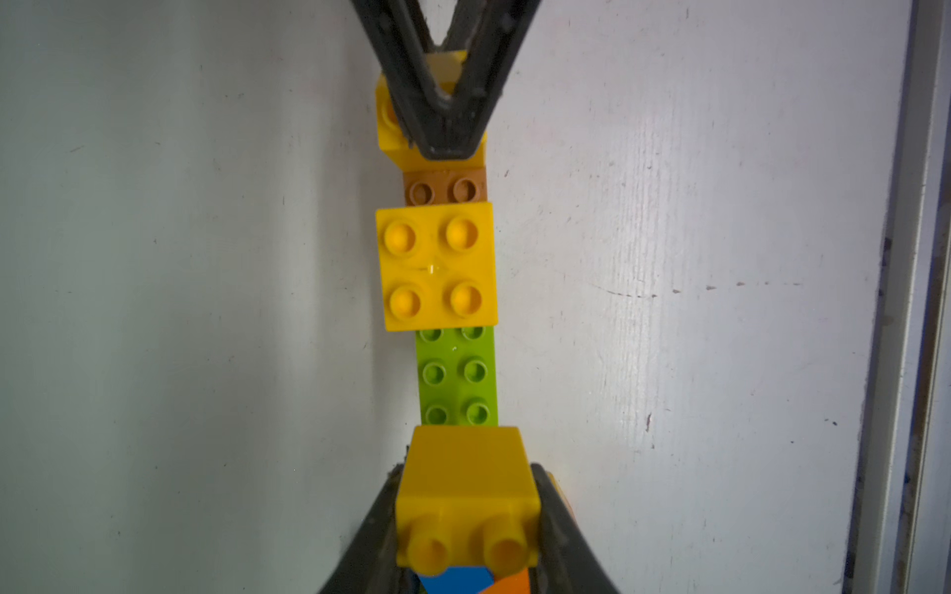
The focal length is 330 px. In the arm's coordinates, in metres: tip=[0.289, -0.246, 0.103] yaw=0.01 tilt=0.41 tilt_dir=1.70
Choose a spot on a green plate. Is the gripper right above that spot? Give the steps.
Green plate: pixel (458, 378)
Where the gripper would land: (470, 481)
Offset right in the image ≈ -0.005 m
Offset up in the image ≈ 0.022 m
Image right, in the arm's axes = (cos(yaw), sin(yaw)) = (cos(0.01), sin(0.01)) = (1.000, 0.010)
Image up, in the arm's axes = (-sin(yaw), cos(yaw)) = (-0.010, 1.000)
Move = offset right · image right + offset up · image up = -0.005 · (1.000, 0.010) + 0.022 · (-0.010, 1.000) = (-0.005, 0.022) m
Target = tip + move = (0.289, -0.246) + (-0.005, 0.022) = (0.284, -0.224) m
Distance to move = √((-0.005)² + 0.022²) = 0.023 m
Lined up (within 0.02 m)? 0.023 ≥ 0.02, so no
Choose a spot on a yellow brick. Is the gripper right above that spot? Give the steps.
Yellow brick: pixel (438, 267)
Where the gripper would land: (470, 481)
Offset right in the image ≈ -0.009 m
Offset up in the image ≈ 0.058 m
Image right, in the arm's axes = (cos(yaw), sin(yaw)) = (cos(0.01), sin(0.01)) = (1.000, 0.010)
Image up, in the arm's axes = (-sin(yaw), cos(yaw)) = (-0.010, 1.000)
Move = offset right · image right + offset up · image up = -0.009 · (1.000, 0.010) + 0.058 · (-0.010, 1.000) = (-0.010, 0.058) m
Target = tip + move = (0.289, -0.246) + (-0.010, 0.058) = (0.279, -0.188) m
Distance to move = √((-0.010)² + 0.058²) = 0.059 m
Lined up (within 0.02 m)? 0.059 ≥ 0.02, so no
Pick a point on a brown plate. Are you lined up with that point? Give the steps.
Brown plate: pixel (446, 187)
Where the gripper would land: (470, 481)
Offset right in the image ≈ -0.008 m
Offset up in the image ≈ 0.082 m
Image right, in the arm's axes = (cos(yaw), sin(yaw)) = (cos(0.01), sin(0.01)) = (1.000, 0.010)
Image up, in the arm's axes = (-sin(yaw), cos(yaw)) = (-0.010, 1.000)
Move = offset right · image right + offset up · image up = -0.008 · (1.000, 0.010) + 0.082 · (-0.010, 1.000) = (-0.009, 0.082) m
Target = tip + move = (0.289, -0.246) + (-0.009, 0.082) = (0.280, -0.164) m
Distance to move = √((-0.009)² + 0.082²) = 0.082 m
Lined up (within 0.02 m)? 0.082 ≥ 0.02, so no
